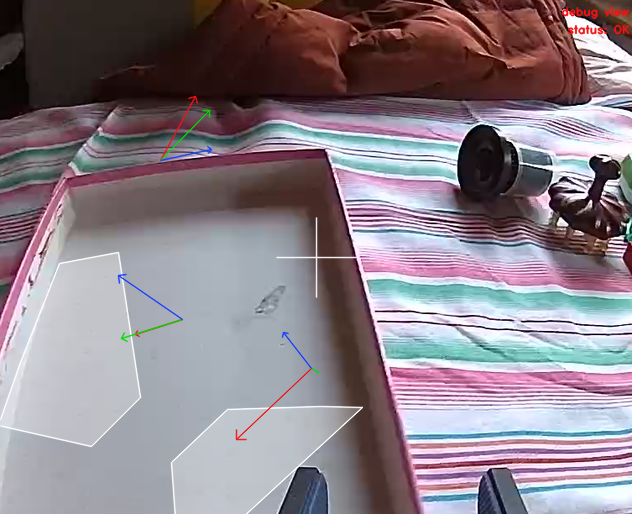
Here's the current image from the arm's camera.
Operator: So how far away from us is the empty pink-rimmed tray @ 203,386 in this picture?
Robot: 23.7 centimetres.
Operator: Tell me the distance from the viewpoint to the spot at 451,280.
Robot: 29.8 centimetres.
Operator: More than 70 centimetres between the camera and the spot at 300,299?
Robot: No.
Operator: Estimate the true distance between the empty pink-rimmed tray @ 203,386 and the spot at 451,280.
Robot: 15.6 centimetres.
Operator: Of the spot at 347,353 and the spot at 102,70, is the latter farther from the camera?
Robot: Yes.
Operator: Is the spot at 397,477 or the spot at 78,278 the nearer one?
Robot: The spot at 397,477.
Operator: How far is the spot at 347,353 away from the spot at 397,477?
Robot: 7.8 centimetres.
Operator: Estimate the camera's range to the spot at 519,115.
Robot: 48.3 centimetres.
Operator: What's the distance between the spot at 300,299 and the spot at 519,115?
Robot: 33.9 centimetres.
